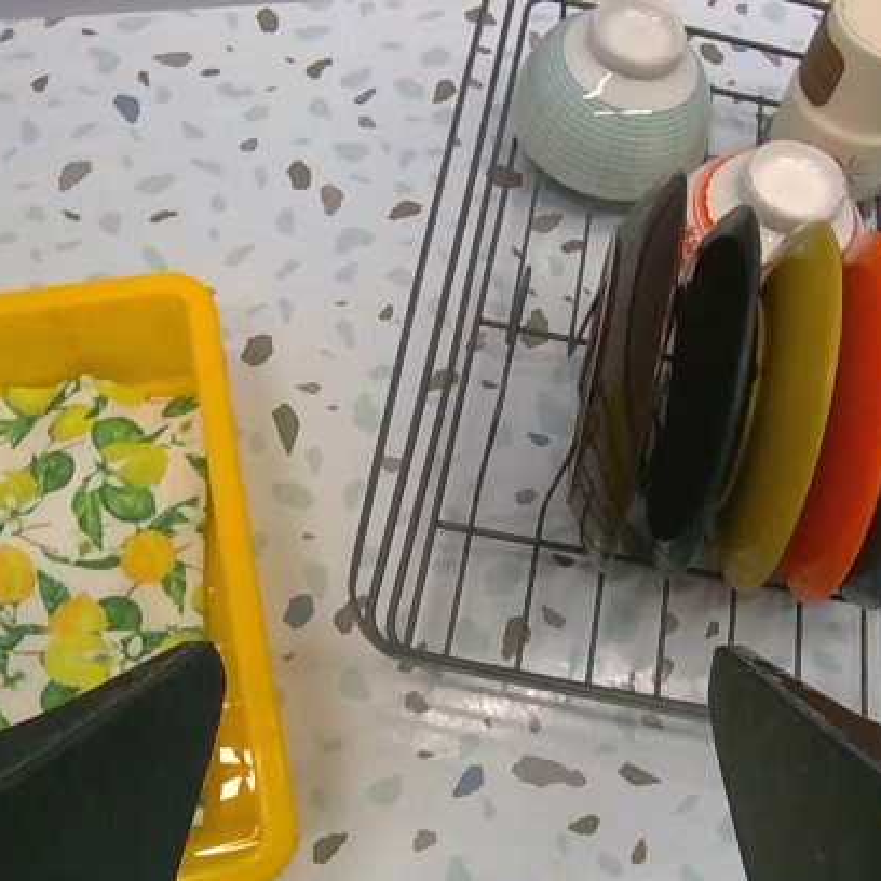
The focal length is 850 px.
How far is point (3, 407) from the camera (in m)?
0.366
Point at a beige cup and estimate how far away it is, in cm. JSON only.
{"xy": [869, 74], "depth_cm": 39.7}
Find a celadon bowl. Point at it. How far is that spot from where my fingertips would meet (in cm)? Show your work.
Where the fingertips would meet: pixel (463, 664), depth ≈ 14.8 cm
Celadon bowl: pixel (610, 91), depth ≈ 41.2 cm
Ahead = object depth - fingertip depth = 41.2 - 14.8 = 26.4 cm
Right of the fingertips ≈ 5.7 cm
Down from the fingertips ≈ -23.8 cm
Total distance = √(ahead² + right² + down²) = √(26.4² + 5.7² + (-23.8)²) = 36.0 cm
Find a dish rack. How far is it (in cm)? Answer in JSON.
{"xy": [478, 543], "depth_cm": 39.1}
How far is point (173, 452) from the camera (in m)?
0.361
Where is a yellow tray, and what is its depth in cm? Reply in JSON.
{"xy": [227, 562], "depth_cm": 30.9}
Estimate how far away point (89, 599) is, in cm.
33.5
